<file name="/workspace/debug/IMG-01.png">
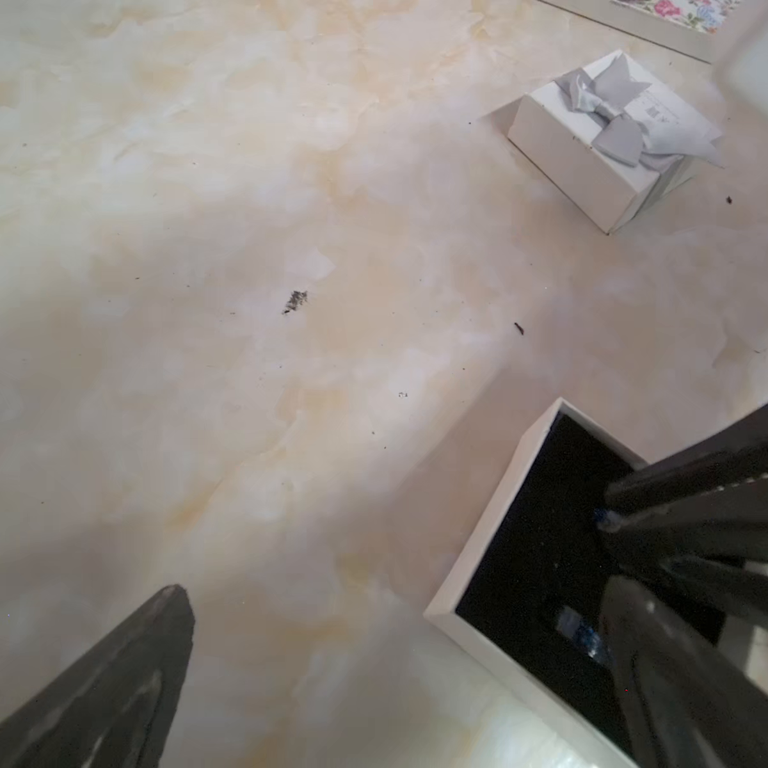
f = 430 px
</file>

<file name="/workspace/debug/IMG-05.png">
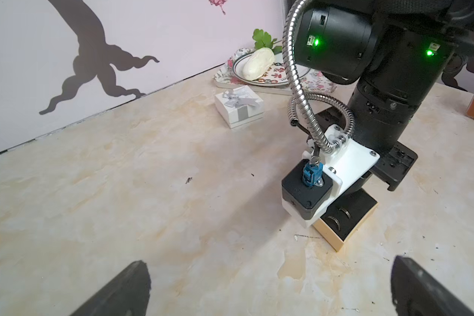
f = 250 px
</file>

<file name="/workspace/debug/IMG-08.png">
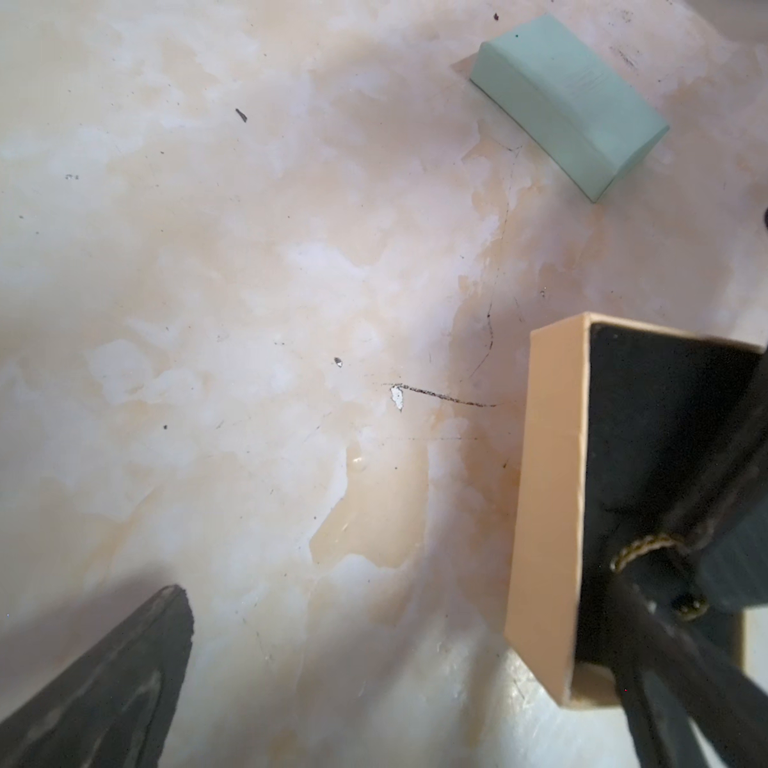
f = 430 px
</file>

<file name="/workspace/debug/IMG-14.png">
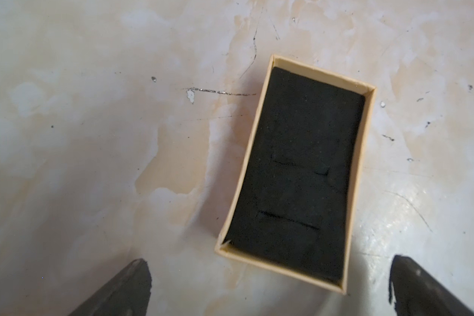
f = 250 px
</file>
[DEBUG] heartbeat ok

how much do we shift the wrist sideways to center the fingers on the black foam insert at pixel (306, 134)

0.015 m to the right

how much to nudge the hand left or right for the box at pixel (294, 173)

0.010 m to the right

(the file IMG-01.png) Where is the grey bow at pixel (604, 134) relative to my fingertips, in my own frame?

0.101 m to the right / 0.088 m up / 0.168 m forward

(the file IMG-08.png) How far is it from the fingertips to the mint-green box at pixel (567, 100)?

0.195 m

